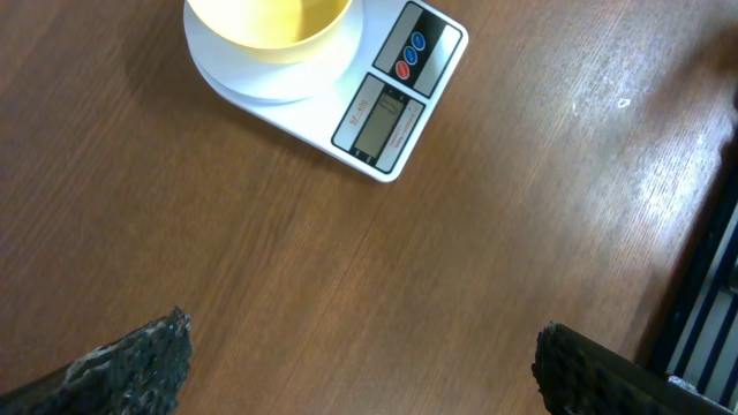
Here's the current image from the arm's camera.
Question: In the actual world, the spot at (187, 208) is how far from the spot at (459, 114), in centimeters? Round it.
Answer: 25

Question: Distance of the spot at (459, 114) from camera < 50 cm? Answer yes or no.
Answer: Yes

Question: Give the 3D distance separating the spot at (313, 308) and the spot at (521, 345). (Unit: centimeters) Round it.
Answer: 18

Question: What depth would a depth sensor at the camera report for the spot at (412, 372), in centimeters? Round it.
Answer: 31

Question: Estimate the extra distance from the camera to the spot at (187, 208) compared with the spot at (638, 390). (Unit: centimeters) Round it.
Answer: 25

